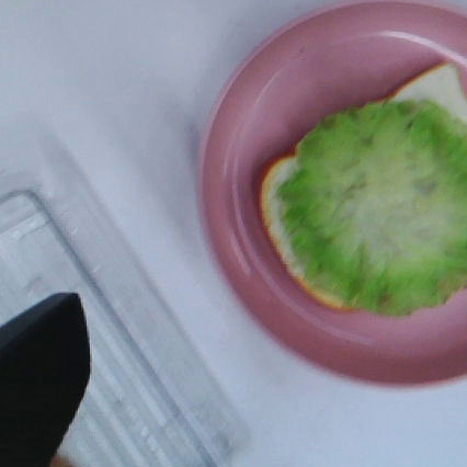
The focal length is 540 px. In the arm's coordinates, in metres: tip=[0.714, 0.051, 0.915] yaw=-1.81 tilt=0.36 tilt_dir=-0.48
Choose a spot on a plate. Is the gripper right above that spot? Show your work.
Plate: pixel (342, 56)
Where the gripper would land: (270, 241)
Error right in the picture ≈ 0.038 m
Error up in the picture ≈ 0.100 m
Picture right, in the arm's axes = (cos(yaw), sin(yaw)) = (cos(-1.81), sin(-1.81)) = (-0.237, -0.972)
Picture up, in the arm's axes = (-sin(yaw), cos(yaw)) = (0.972, -0.237)
Move = error right × picture right + error up × picture up = 0.038 × (-0.237, -0.972) + 0.100 × (0.972, -0.237) = (0.088, -0.061) m
Target = tip + move = (0.714, 0.051) + (0.088, -0.061) = (0.802, -0.010) m
Distance to move = √(0.088² + (-0.061)²) = 0.107 m
Lined up (within 0.02 m)? 0.107 ≥ 0.02, so no
